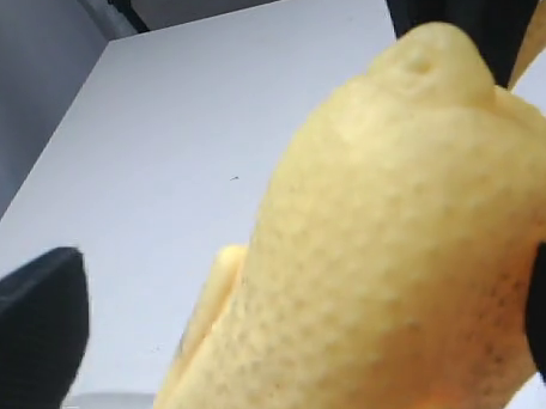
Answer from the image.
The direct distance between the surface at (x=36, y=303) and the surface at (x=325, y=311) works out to 4.3 cm.
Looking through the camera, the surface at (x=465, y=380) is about 10.1 cm away.
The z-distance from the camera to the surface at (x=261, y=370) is 10.0 cm.
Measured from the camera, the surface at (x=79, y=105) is 71.4 cm away.
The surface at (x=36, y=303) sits 9.2 cm from the camera.
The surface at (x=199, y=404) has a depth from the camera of 10.7 cm.
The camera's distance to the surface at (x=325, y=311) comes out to 9.4 cm.
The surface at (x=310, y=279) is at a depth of 9.5 cm.
